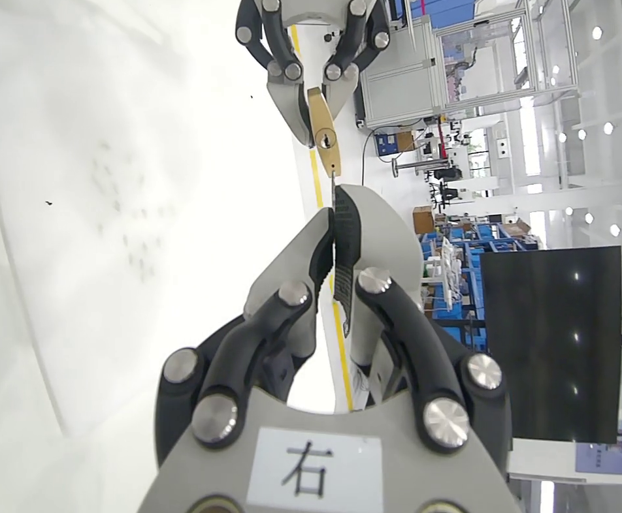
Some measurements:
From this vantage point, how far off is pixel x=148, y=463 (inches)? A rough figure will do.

12in.

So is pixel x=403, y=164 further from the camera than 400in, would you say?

No.

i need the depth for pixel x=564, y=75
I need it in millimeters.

2234mm.

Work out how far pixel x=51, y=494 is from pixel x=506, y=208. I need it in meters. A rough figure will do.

6.65m.

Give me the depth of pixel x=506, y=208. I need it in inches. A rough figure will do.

218in.

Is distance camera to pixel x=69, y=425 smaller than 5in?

No.

